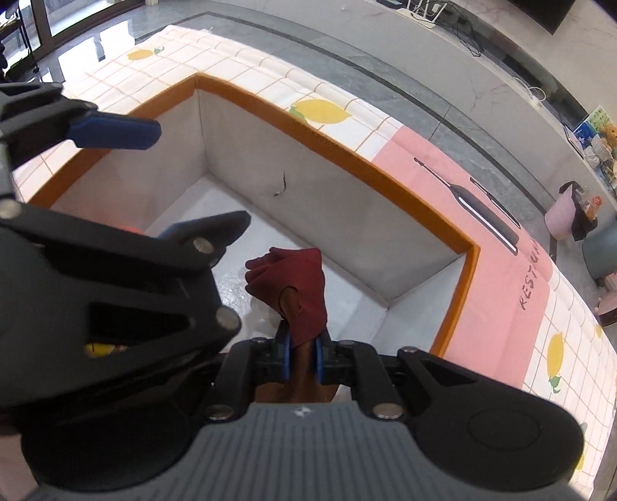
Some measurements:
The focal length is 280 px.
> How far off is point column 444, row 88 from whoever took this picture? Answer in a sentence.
The distance between the lens and point column 444, row 88 is 1073 millimetres.
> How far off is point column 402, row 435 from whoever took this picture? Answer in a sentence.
The distance between the lens and point column 402, row 435 is 49 millimetres.
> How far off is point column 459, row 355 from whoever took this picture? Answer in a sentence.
The distance between the lens and point column 459, row 355 is 225 millimetres.
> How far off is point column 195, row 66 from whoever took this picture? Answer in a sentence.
The distance between the lens and point column 195, row 66 is 310 millimetres.
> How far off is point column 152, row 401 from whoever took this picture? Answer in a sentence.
The distance between the lens and point column 152, row 401 is 55 millimetres.
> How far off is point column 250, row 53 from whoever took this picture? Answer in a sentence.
The distance between the lens and point column 250, row 53 is 332 millimetres.
